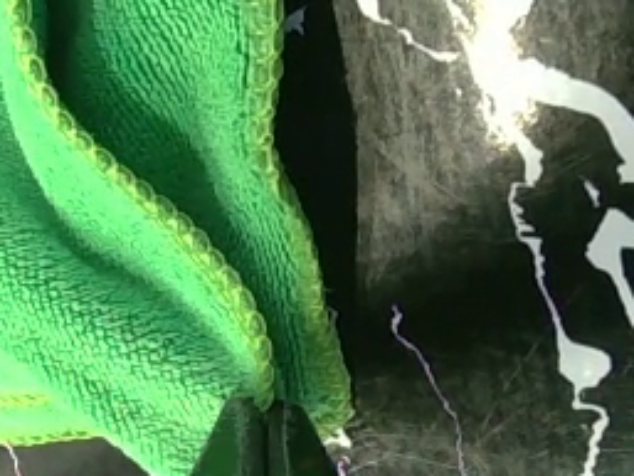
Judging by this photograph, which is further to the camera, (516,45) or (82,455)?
(82,455)

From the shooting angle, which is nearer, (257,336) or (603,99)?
(603,99)

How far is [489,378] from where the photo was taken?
0.138 m

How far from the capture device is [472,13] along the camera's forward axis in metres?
0.117

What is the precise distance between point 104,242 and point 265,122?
0.034 m

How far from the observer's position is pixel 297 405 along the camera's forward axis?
0.144 m

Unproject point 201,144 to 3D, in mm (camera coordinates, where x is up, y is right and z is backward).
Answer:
(13, -16, -135)

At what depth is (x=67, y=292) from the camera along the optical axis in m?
0.148

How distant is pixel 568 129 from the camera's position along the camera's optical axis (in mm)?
117

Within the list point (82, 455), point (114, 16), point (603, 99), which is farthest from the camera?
point (82, 455)

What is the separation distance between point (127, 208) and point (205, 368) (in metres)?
0.026

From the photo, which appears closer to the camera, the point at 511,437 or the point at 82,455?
the point at 511,437

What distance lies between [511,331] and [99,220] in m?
0.062

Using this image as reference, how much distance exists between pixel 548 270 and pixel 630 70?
28 mm

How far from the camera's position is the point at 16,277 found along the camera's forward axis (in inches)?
5.90

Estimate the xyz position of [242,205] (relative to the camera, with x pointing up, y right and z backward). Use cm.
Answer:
(0.4, -1.0, -13.5)

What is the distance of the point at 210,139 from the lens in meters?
0.134

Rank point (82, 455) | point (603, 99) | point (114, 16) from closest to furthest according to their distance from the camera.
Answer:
point (603, 99) < point (114, 16) < point (82, 455)

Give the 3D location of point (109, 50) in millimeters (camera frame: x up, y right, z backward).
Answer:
(26, -29, -137)

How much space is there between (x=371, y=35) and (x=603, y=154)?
0.032 meters

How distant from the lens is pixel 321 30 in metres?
0.128

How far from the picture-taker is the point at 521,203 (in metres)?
0.124

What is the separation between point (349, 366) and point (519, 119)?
49 mm
